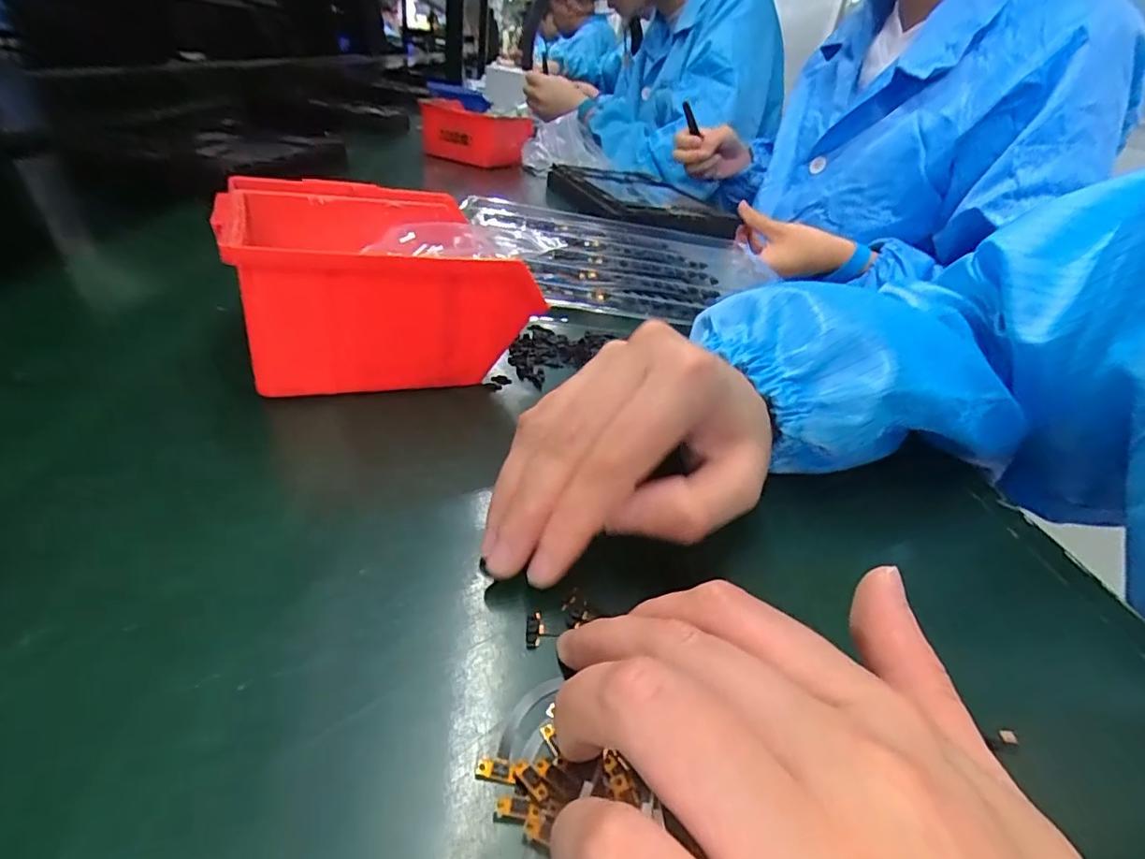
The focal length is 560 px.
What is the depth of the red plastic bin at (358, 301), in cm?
28.4
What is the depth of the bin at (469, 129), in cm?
79.0
